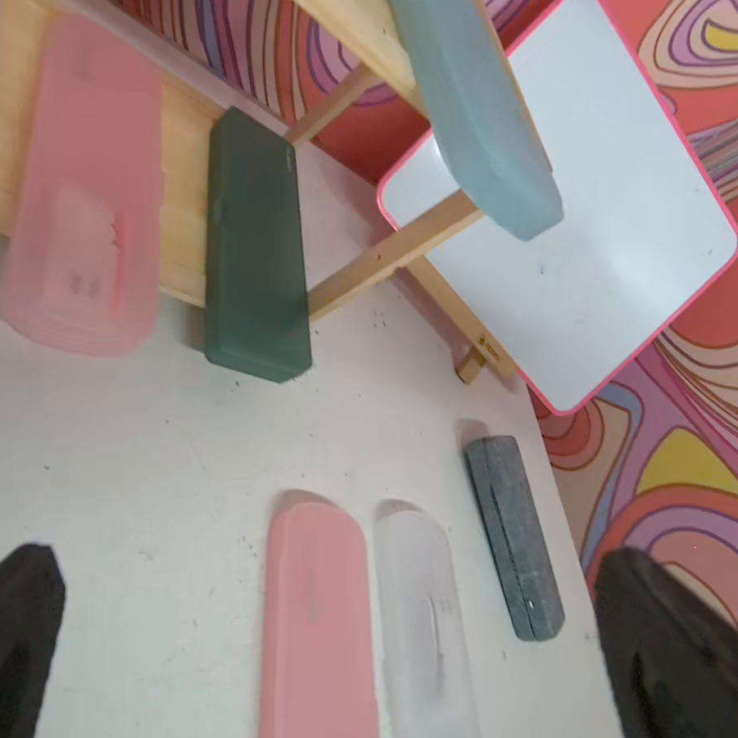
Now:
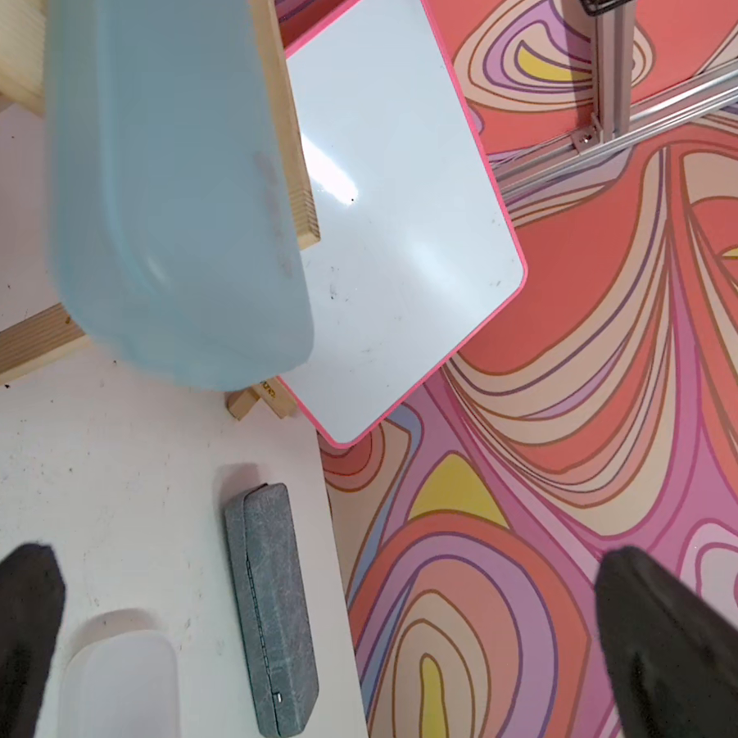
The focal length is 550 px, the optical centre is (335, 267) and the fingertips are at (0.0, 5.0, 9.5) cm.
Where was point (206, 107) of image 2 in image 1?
[486, 87]
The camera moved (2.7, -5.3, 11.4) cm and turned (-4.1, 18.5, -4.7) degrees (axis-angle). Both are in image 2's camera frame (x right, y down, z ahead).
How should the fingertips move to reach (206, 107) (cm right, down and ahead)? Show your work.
In image 1: (486, 87)
Lens distortion: small
Without the rotation = (486, 87) rotated by (4.1, -18.5, 4.7) degrees = (322, 56)
Shift in x = 322 - 206 = 116 px
Pixels from centre = 322 - 335 = -13 px
Depth = (focal length * move right - pixels from centre * move ahead) / shift = (550 * 2.7 - (-13) * 11.4) / 116 = (1485 - (-148.2)) / 116 = 1633.2 / 116 = 14.1 cm
Right of the camera: about -3.3 cm
Down from the camera: about -3.8 cm
Offset = (right, down, depth) - fingertips = (-3.3, -3.8, 14.1) - (0.0, 5.0, 9.5) = (-3.3, -8.8, 4.6) cm
Between the fingers? no
